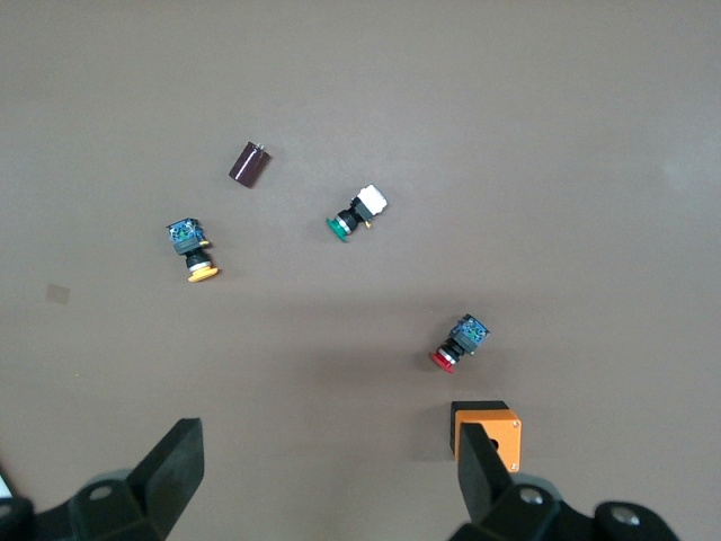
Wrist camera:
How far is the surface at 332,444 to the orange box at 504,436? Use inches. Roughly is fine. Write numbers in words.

Nine inches

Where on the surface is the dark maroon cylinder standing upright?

It's lying on its side, not upright.

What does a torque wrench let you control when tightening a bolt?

It lets you control how much twisting force is applied to the bolt.

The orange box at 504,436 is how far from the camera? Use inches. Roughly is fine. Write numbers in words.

Twenty-two inches

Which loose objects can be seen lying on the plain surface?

Three push-button switches, a dark cylinder, and an orange and black box

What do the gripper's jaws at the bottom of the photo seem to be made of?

They seem to be made of black plastic or dark-coated metal, with bolts in them.

